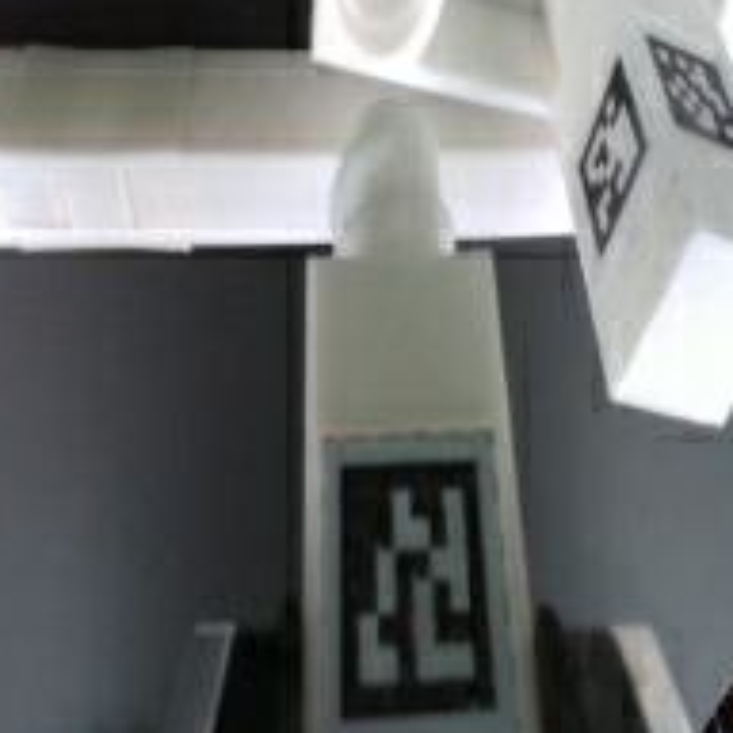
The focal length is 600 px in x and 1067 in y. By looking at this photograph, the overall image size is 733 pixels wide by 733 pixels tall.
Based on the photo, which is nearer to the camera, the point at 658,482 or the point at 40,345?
the point at 40,345

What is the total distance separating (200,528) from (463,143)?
197mm

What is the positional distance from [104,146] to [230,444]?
125 mm

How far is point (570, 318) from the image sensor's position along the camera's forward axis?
26.2 cm

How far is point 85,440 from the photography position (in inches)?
11.18

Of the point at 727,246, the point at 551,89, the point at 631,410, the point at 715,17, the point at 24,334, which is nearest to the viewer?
the point at 727,246

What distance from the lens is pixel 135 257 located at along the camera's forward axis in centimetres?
23.6

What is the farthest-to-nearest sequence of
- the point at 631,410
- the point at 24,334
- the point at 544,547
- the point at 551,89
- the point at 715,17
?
1. the point at 544,547
2. the point at 631,410
3. the point at 24,334
4. the point at 551,89
5. the point at 715,17

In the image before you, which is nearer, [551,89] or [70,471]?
[551,89]

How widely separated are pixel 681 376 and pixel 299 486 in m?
0.202

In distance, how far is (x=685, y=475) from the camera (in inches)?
12.46

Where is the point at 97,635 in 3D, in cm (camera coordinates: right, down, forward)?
(-15.8, 8.9, 36.2)

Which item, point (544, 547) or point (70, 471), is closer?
point (70, 471)

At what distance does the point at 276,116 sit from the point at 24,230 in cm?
7.9

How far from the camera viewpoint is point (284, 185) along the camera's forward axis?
0.185m

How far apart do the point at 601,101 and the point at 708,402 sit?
52mm

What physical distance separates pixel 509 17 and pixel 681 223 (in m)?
0.089

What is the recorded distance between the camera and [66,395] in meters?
0.269

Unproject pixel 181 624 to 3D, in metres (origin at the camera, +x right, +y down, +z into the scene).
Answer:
(-0.108, 0.085, 0.359)

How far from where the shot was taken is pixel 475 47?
0.625ft

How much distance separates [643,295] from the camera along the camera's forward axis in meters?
0.137

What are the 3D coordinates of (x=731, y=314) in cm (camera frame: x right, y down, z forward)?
(8.1, -0.6, 13.2)

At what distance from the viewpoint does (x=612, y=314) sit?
0.487 feet
